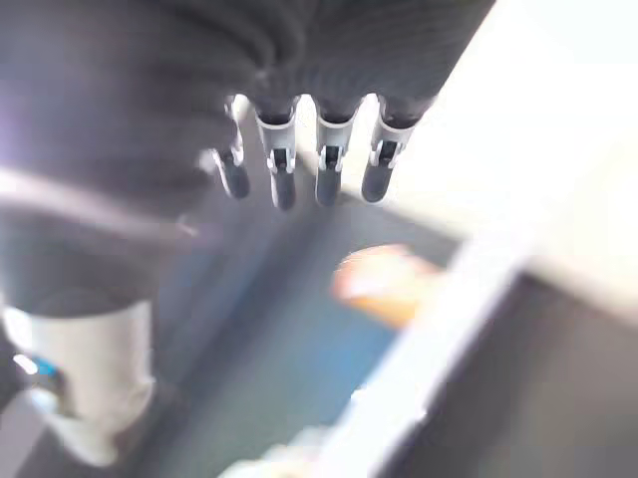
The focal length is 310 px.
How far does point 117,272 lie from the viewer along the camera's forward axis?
0.293ft

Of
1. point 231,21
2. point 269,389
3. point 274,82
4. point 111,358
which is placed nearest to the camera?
point 231,21

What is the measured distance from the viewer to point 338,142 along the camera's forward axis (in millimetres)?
140

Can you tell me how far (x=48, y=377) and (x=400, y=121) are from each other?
161mm

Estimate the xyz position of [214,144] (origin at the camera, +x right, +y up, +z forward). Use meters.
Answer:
(-0.020, 0.024, 0.070)

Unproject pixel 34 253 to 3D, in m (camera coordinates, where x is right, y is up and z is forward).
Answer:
(-0.067, 0.000, 0.079)

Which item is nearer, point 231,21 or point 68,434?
point 231,21

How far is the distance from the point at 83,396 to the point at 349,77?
0.15 metres

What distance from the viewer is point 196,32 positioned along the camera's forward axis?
0.05 meters

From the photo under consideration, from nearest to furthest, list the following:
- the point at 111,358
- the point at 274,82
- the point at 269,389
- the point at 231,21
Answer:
the point at 231,21
the point at 274,82
the point at 111,358
the point at 269,389

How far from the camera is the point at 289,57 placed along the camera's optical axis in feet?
0.21

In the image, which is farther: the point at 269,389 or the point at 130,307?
the point at 269,389

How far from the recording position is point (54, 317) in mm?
95

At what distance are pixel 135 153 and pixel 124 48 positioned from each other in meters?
0.02

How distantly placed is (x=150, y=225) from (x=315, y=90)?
55 millimetres

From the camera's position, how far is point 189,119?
62 mm

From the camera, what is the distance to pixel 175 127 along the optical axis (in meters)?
0.06

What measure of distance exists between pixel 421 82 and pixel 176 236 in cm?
7.4

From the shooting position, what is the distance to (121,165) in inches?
2.56

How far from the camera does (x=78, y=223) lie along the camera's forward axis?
7.3 centimetres

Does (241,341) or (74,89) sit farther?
(241,341)

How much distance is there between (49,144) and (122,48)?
0.02 m

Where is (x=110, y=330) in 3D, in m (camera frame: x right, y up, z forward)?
(-0.065, -0.025, 0.106)
